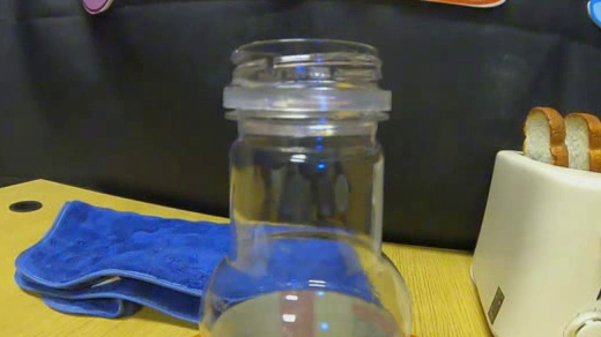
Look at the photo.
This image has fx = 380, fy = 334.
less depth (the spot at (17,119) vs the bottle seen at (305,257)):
the bottle seen at (305,257)
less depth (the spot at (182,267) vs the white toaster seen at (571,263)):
the white toaster seen at (571,263)
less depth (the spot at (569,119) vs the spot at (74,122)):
the spot at (569,119)
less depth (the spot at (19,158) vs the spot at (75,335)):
the spot at (75,335)
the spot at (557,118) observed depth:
9.8 in
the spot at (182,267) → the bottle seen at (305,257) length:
8.5 in
